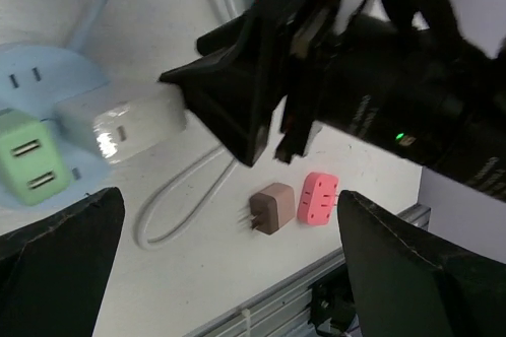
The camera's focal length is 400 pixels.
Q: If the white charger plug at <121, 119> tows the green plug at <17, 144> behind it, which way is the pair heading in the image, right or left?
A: right
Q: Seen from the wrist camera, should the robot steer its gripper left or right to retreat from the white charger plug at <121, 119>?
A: right
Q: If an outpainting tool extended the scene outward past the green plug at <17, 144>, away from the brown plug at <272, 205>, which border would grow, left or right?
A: left
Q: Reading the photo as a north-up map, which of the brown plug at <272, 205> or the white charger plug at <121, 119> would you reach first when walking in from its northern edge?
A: the white charger plug
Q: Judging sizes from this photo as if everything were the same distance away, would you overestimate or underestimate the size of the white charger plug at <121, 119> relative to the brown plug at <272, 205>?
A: overestimate
